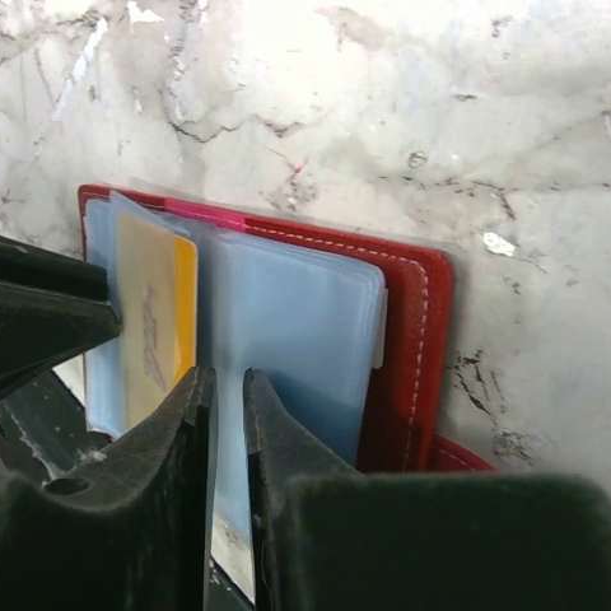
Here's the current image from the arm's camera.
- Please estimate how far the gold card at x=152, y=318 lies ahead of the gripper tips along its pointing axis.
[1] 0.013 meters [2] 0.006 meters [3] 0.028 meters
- [3]
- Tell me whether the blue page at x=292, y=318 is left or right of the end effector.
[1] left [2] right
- [2]
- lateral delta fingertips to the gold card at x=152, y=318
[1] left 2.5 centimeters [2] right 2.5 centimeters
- [1]
